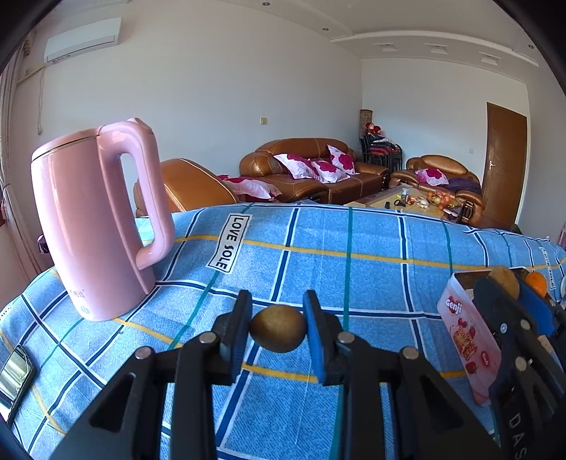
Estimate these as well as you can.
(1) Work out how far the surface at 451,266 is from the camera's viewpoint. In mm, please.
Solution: about 227 millimetres
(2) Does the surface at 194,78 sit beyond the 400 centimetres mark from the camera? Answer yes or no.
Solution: no
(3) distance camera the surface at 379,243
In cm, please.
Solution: about 26.3 centimetres
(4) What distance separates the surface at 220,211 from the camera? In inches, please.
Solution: about 12.9 inches
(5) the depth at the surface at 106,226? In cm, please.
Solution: about 17.7 centimetres
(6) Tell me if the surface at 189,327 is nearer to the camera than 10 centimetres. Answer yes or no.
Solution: no
